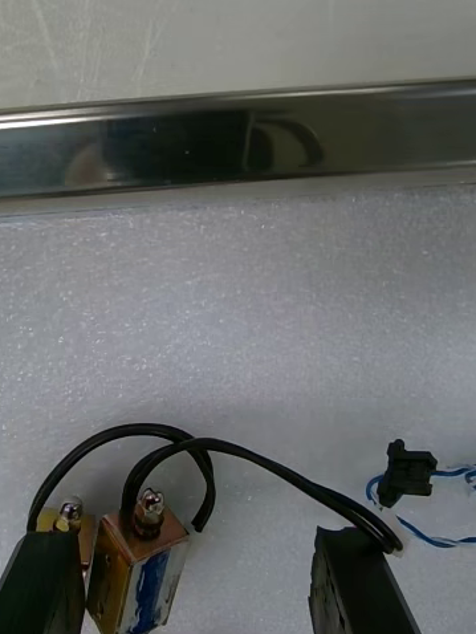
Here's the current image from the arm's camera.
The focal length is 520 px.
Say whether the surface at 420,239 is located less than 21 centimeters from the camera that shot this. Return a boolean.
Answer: True
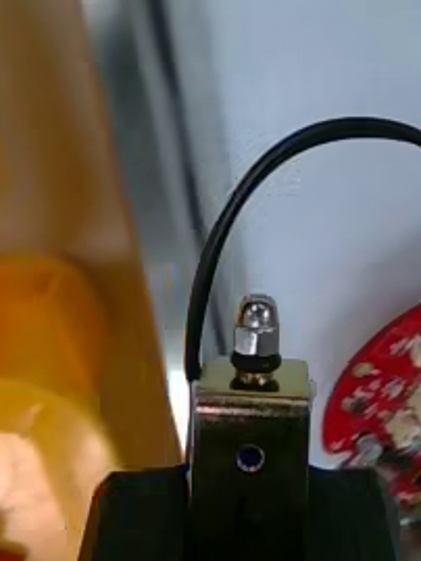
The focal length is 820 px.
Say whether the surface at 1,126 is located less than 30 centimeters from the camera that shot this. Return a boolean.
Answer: True
